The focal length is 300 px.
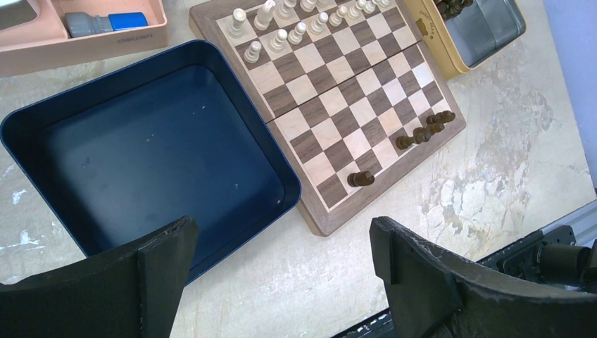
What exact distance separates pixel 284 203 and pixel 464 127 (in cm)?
30.1

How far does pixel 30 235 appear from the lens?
0.26m

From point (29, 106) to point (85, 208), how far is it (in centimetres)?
9.8

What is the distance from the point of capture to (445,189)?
1.485 ft

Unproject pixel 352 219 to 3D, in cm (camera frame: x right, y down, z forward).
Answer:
(6.3, 6.0, 38.5)

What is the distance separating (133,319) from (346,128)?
310mm

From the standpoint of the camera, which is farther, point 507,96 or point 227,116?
point 507,96

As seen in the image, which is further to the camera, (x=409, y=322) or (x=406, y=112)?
(x=406, y=112)

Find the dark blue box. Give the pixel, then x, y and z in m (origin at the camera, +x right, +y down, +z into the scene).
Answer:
(141, 155), at (-0.161, -0.017, 0.299)

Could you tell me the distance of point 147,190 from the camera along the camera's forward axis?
0.30 m

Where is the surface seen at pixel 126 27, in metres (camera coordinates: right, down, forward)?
(-0.165, -0.135, 0.280)

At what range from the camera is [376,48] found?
39.8 centimetres

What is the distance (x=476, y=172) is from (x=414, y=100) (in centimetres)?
17.5

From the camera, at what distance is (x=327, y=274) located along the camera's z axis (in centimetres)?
36.4

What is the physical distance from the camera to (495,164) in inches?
19.74

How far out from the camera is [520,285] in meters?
0.07

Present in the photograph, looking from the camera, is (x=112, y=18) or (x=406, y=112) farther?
(x=406, y=112)

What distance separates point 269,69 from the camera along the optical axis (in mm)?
336
